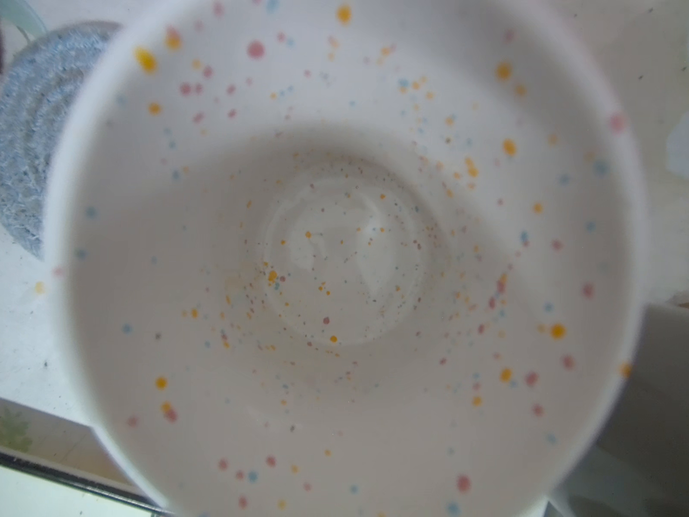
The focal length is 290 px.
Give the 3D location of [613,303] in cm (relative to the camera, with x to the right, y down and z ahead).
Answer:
(4.1, 0.7, 4.5)

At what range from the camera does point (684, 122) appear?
0.485 ft

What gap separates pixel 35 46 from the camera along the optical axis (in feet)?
0.448

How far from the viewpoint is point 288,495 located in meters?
0.053

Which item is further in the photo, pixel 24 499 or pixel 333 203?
pixel 24 499

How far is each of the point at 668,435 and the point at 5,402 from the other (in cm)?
27.3

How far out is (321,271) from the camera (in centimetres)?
12.5

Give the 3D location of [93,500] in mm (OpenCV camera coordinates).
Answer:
(-139, 125, 151)

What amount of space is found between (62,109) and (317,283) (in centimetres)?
14.4

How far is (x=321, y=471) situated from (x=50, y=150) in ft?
0.597

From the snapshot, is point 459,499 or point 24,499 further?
point 24,499

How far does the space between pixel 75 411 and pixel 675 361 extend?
0.817 ft

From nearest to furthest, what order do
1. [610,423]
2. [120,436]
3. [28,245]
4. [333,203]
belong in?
[120,436] → [610,423] → [333,203] → [28,245]

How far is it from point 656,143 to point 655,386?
5.41 inches

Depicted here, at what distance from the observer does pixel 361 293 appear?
126mm

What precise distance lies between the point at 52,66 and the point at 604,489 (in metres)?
0.252

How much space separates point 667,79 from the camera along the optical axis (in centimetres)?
14.7

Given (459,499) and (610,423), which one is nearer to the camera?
(459,499)

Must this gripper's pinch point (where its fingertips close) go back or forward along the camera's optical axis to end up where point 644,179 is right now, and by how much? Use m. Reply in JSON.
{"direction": "forward", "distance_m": 0.058}

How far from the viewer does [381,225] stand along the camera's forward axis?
0.124 metres

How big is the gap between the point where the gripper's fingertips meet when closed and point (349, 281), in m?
0.057

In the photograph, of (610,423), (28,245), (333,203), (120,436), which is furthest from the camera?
(28,245)

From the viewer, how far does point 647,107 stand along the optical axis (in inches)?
5.80

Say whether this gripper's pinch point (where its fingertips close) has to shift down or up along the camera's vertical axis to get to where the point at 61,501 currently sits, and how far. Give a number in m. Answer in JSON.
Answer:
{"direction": "down", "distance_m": 0.070}

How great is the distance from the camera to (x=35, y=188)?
140 mm

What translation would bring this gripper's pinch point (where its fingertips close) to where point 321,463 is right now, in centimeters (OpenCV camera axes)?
(-0.2, -1.4, -3.1)

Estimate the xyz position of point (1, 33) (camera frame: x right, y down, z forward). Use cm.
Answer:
(-16.3, -10.1, 14.1)
